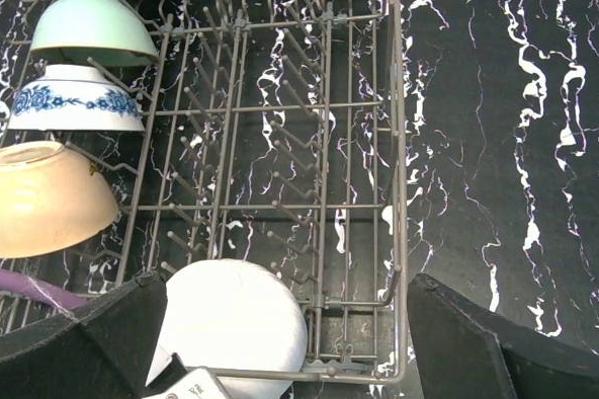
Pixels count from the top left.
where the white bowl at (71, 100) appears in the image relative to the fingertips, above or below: above
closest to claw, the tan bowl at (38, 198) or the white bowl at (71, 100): the tan bowl
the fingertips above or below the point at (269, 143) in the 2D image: below
